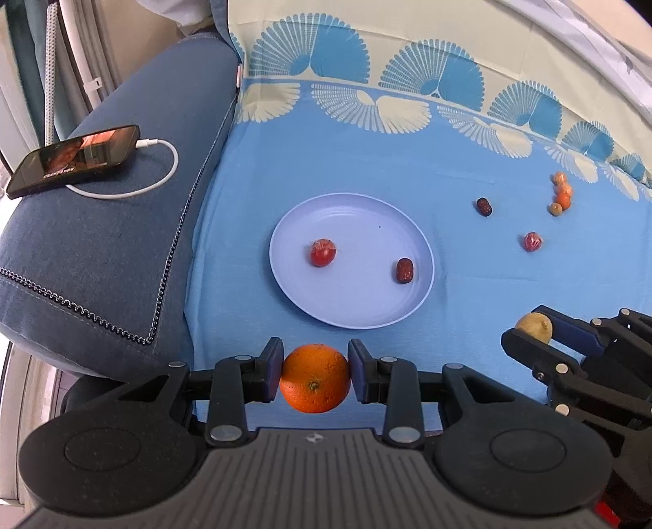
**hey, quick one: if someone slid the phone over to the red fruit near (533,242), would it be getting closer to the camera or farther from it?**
farther

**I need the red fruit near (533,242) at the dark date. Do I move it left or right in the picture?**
left

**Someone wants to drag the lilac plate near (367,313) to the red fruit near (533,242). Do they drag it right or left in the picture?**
right

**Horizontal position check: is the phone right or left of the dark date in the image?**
left

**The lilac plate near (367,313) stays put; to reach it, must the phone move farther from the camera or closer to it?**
farther

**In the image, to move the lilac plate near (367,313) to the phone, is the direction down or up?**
up

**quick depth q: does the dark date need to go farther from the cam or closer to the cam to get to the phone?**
closer

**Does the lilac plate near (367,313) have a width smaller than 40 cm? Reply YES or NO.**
YES

